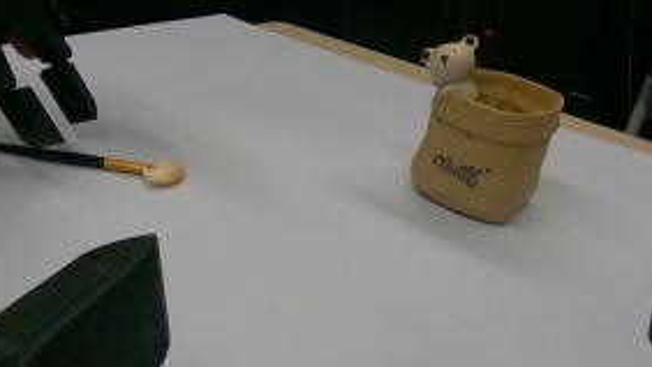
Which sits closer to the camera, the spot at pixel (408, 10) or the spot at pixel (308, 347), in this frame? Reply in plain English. Looking at the spot at pixel (408, 10) and the spot at pixel (308, 347), what sits nearer the lens is the spot at pixel (308, 347).
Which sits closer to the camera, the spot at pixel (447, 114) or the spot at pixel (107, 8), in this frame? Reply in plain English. Looking at the spot at pixel (447, 114) and the spot at pixel (107, 8), what sits nearer the lens is the spot at pixel (447, 114).
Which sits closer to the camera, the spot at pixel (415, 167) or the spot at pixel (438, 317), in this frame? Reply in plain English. Looking at the spot at pixel (415, 167) and the spot at pixel (438, 317), what sits nearer the lens is the spot at pixel (438, 317).
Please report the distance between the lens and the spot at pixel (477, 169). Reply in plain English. The range from the camera to the spot at pixel (477, 169) is 29.8 centimetres.
